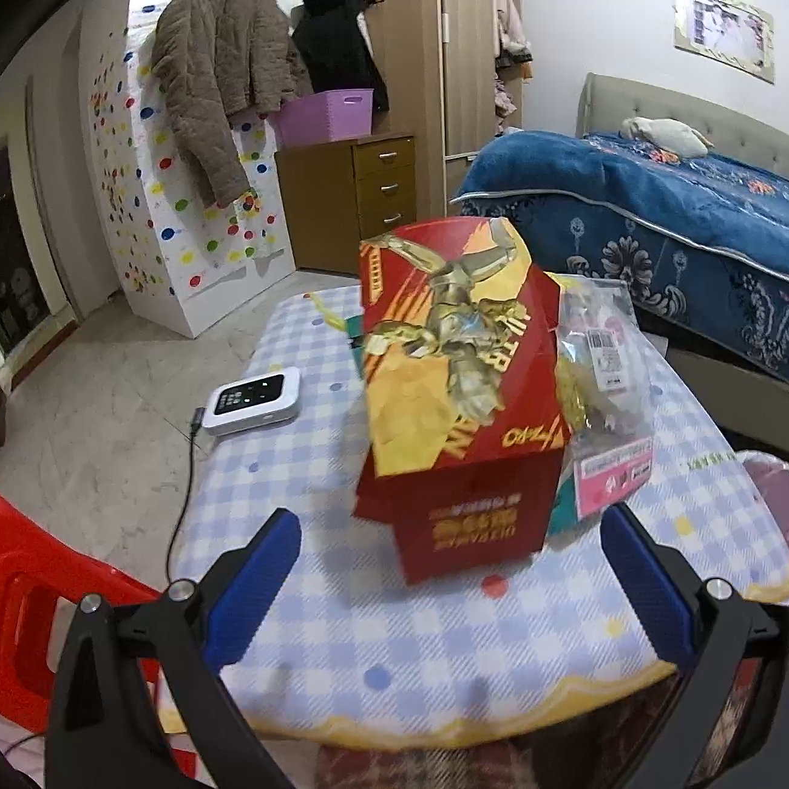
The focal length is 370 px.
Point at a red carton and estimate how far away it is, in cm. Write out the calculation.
Pixel: (469, 434)
Opposite edges: (367, 398), (558, 403)
Size in the image = √((558 − 367)² + (403 − 398)²) = 191 px
Actual size ≈ 8.1 cm
Distance = focal length × actual size / size in the image = 370 × 8.1 / 191 = 15.7 cm
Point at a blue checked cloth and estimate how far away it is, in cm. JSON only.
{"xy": [354, 658], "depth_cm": 16.5}
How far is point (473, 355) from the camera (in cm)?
15.7
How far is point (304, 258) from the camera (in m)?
1.530
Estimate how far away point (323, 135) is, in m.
1.083
